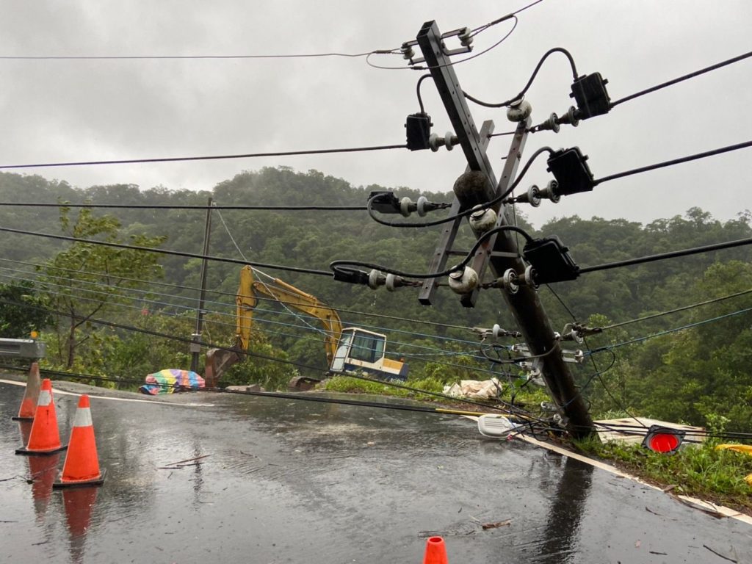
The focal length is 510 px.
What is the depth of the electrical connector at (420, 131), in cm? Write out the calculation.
Edges: (418, 112), (418, 150)
Real size ≈ 36.7 cm
Apparent size = 150 − 112 = 38 px
Depth = focal length × real size ÷ apparent size = 510 × 36.7 ÷ 38 = 492.6 cm
